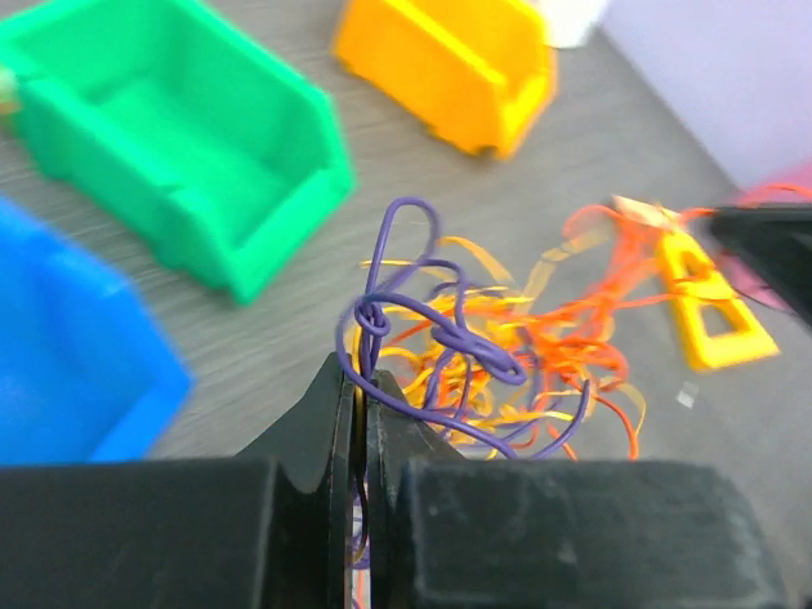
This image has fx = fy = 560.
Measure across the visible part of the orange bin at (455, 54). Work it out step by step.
Real size ~ 17.3 cm
Opposite edges: (366, 79), (556, 79)
Size in pixels = 556 - 366 = 190 px
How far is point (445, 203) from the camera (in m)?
0.442
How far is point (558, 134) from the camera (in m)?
0.539
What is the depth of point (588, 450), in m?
0.383
